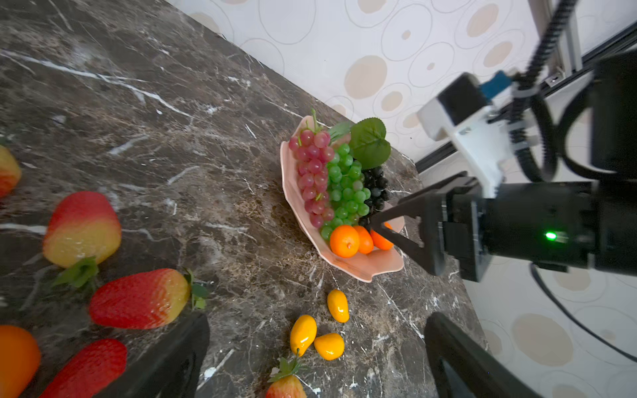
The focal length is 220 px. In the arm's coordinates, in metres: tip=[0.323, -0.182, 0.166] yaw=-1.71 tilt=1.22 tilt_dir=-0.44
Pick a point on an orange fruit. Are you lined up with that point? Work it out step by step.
Orange fruit: pixel (343, 239)
Where the gripper would land if lowered vertically: (198, 355)
Error right in the image ≈ 0.137 m
Error up in the image ≈ 0.125 m
Image right, in the arm's axes = (cos(yaw), sin(yaw)) = (cos(-1.71), sin(-1.71)) = (-0.139, -0.990)
Image up, in the arm's axes = (-sin(yaw), cos(yaw)) = (0.990, -0.139)
Move = error right × image right + error up × image up = 0.137 × (-0.139, -0.990) + 0.125 × (0.990, -0.139) = (0.105, -0.153) m
Target = tip + move = (0.323, -0.182) + (0.105, -0.153) = (0.428, -0.335) m
Length of the move = √(0.105² + (-0.153)²) = 0.186 m
Lined up (within 0.02 m)? 0.186 ≥ 0.02, so no
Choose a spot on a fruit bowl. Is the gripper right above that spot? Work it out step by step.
Fruit bowl: pixel (363, 266)
Where the gripper would land if lowered vertically: (198, 355)
Error right in the image ≈ 0.181 m
Error up in the image ≈ 0.103 m
Image right, in the arm's axes = (cos(yaw), sin(yaw)) = (cos(-1.71), sin(-1.71)) = (-0.139, -0.990)
Image up, in the arm's axes = (-sin(yaw), cos(yaw)) = (0.990, -0.139)
Move = error right × image right + error up × image up = 0.181 × (-0.139, -0.990) + 0.103 × (0.990, -0.139) = (0.077, -0.194) m
Target = tip + move = (0.323, -0.182) + (0.077, -0.194) = (0.400, -0.376) m
Length of the move = √(0.077² + (-0.194)²) = 0.209 m
Lined up (within 0.02 m)? 0.209 ≥ 0.02, so no
